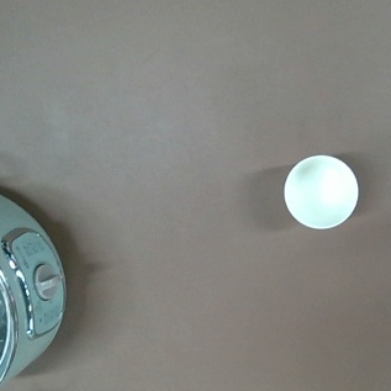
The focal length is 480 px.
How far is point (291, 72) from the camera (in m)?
0.56
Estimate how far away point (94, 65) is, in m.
0.56
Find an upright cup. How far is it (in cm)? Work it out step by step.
Location: (321, 190)
Edge pixels: (284, 193), (358, 193)
Size in pixels = 358 − 284 = 74 px
True size ≈ 7.7 cm
Depth = focal length × true size / size in pixels = 480 × 7.7 / 74 = 49.9 cm
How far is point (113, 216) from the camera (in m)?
0.60
